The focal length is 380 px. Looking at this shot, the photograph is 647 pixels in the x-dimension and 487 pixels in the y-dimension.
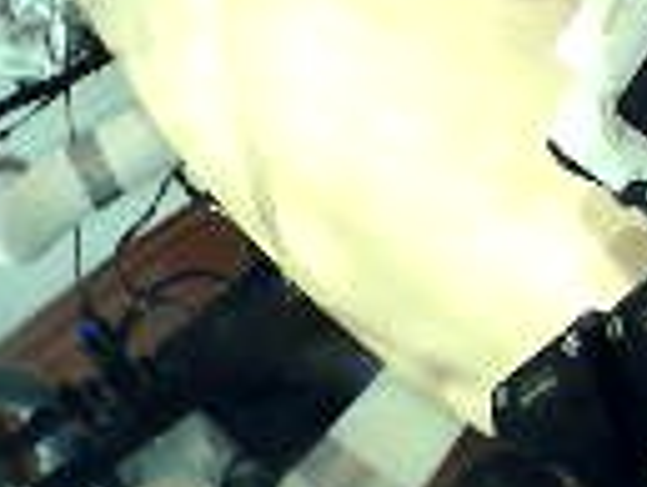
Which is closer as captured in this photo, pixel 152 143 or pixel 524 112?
pixel 524 112

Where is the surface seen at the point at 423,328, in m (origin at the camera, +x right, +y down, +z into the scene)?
(0.055, 0.051, 0.224)

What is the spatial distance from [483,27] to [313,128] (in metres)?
0.10

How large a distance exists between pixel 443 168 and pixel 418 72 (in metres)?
0.03

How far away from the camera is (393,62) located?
104mm

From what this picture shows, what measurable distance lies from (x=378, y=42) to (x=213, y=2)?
4.60 inches

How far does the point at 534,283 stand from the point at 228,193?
0.29 meters

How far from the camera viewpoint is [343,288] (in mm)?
275

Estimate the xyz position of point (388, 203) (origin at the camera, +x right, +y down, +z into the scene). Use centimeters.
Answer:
(2.6, -1.6, 15.8)

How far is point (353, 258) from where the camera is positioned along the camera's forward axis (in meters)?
0.23

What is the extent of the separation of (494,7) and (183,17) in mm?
212

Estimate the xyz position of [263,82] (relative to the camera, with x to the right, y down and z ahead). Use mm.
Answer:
(-32, -74, 176)

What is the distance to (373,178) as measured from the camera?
0.15 m

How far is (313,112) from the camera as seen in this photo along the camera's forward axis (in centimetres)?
15.8

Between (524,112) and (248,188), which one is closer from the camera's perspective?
(524,112)

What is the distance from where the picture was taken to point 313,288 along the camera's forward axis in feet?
1.09

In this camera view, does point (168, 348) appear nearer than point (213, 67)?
No

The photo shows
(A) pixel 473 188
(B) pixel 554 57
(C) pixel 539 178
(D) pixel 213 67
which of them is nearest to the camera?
(B) pixel 554 57

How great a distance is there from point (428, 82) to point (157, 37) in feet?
0.88

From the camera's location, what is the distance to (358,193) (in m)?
0.17

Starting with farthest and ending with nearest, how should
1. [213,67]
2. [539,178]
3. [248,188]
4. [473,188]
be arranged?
[248,188] → [213,67] → [473,188] → [539,178]

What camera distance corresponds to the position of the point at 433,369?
26.2 cm

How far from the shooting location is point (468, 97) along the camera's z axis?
3.59 inches
